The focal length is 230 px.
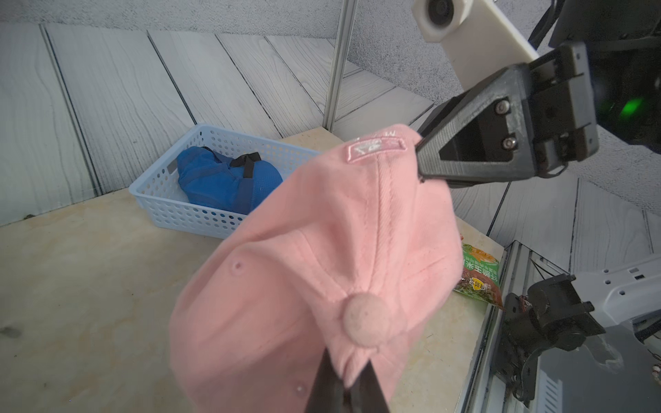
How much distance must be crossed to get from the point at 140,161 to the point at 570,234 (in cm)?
101.4

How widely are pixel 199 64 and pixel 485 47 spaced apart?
53.8 cm

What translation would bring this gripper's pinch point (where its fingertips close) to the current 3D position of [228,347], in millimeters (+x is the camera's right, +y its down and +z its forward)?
(-54, 9, 18)

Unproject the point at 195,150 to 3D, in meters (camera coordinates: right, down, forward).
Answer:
(-0.291, -0.131, 0.469)

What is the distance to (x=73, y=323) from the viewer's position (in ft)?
0.974

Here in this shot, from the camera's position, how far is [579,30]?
16.3cm

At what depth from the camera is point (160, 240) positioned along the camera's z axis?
40.1 cm

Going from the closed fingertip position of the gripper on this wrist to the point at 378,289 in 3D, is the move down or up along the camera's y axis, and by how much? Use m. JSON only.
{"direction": "up", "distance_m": 0.027}

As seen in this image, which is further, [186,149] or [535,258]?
[535,258]

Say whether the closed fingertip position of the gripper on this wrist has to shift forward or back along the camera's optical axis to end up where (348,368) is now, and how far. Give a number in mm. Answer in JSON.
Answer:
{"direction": "back", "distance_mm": 25}

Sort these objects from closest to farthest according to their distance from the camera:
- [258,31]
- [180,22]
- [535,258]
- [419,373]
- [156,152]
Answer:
[419,373], [180,22], [156,152], [258,31], [535,258]

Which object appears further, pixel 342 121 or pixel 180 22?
pixel 342 121

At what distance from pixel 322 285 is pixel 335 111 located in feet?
2.703

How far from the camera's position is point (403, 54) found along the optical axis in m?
0.651

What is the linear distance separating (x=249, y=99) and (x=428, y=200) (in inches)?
24.14

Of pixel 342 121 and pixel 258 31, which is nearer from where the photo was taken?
pixel 258 31

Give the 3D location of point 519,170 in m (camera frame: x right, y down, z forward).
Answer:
(0.114, -0.029, 0.146)

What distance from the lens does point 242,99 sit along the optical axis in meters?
0.582

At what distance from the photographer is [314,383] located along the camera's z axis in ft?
0.226

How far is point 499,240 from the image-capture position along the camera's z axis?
2.249ft

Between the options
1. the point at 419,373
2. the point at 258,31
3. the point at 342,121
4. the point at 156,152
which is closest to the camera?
the point at 419,373

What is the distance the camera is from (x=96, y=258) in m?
0.354

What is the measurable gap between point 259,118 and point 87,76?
33.2 cm

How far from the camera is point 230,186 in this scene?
0.467m

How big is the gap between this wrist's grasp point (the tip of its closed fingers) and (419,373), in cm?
34.9

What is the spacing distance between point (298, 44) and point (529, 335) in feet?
2.639

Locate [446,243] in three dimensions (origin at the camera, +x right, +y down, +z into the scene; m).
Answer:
(0.058, 0.012, 0.124)
